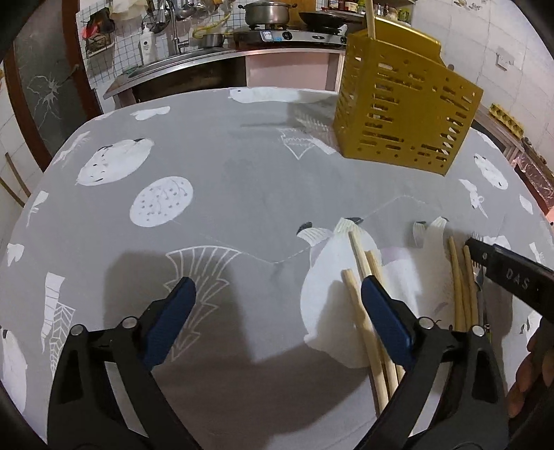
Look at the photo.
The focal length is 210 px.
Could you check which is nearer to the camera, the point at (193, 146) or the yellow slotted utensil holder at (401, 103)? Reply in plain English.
Pretty sure it's the yellow slotted utensil holder at (401, 103).
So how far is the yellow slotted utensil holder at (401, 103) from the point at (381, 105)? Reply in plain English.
roughly 2.2 cm
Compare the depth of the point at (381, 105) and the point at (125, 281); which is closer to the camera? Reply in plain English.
The point at (125, 281), by the look of it.
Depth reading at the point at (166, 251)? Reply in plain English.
I'd estimate 13.7 cm.
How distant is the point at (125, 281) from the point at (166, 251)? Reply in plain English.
Around 4.0 cm, point to point.
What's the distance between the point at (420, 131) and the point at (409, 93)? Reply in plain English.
Straight line: 4.7 cm.
